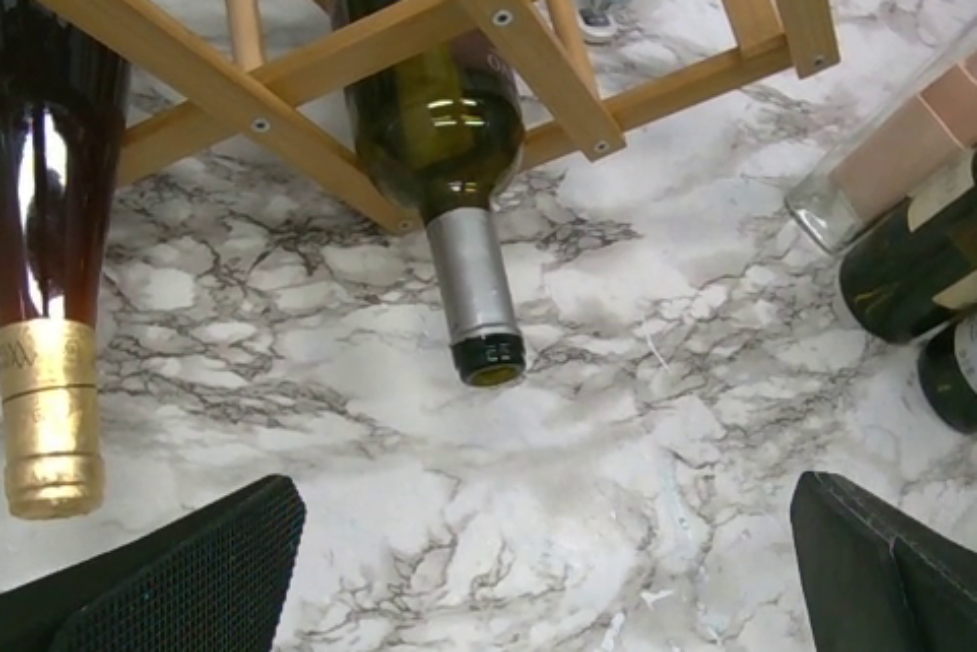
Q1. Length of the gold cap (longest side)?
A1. 0.066 m

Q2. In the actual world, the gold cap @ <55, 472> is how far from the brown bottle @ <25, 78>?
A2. 0.137 m

